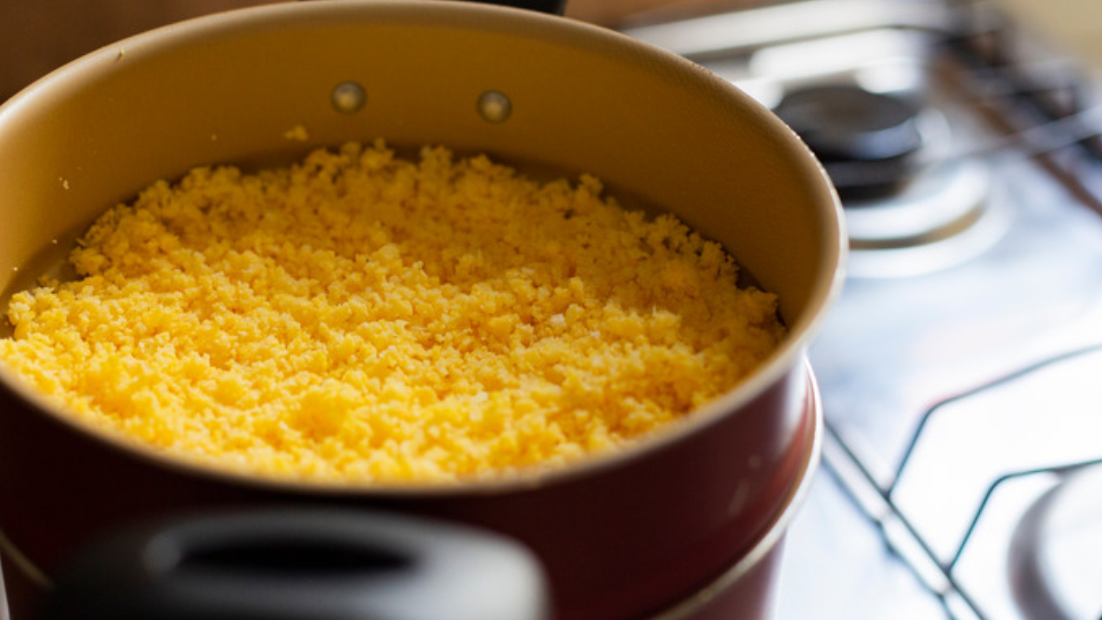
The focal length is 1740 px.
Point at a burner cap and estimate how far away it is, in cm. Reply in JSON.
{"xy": [856, 135], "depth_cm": 68.5}
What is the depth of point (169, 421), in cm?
45.2
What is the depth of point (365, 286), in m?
0.522
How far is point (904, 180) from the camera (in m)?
0.693
